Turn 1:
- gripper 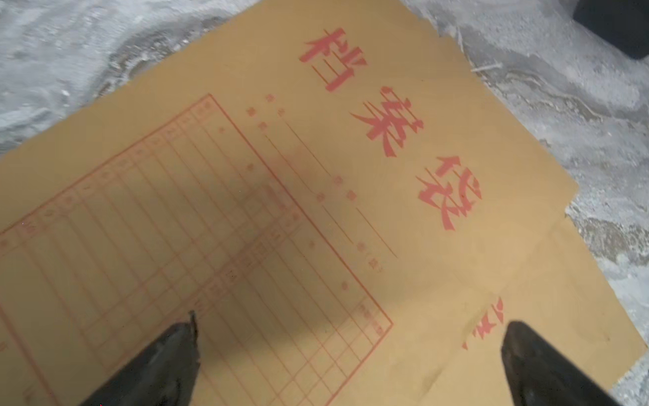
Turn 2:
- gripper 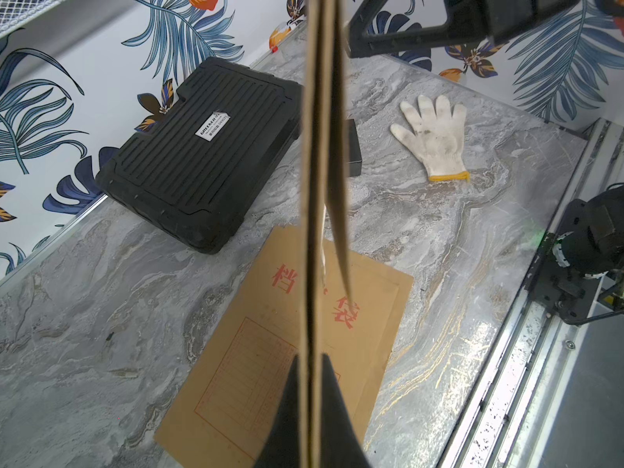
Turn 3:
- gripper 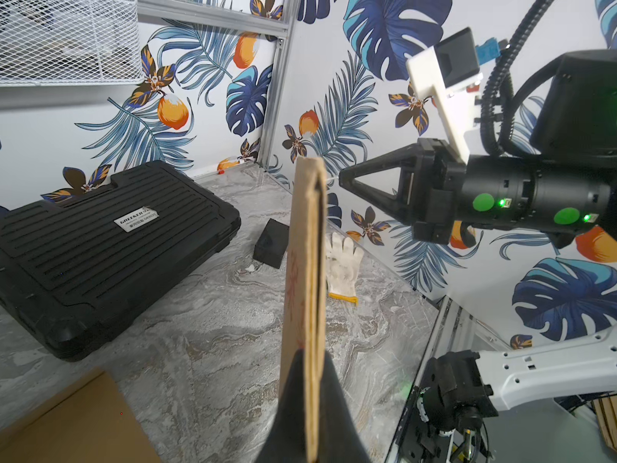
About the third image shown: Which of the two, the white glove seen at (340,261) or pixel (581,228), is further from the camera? the white glove seen at (340,261)
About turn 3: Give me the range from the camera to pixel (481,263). 0.628 metres
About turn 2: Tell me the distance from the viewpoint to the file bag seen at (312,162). 0.064 metres
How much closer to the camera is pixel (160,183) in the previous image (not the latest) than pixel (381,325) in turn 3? 0.144 metres
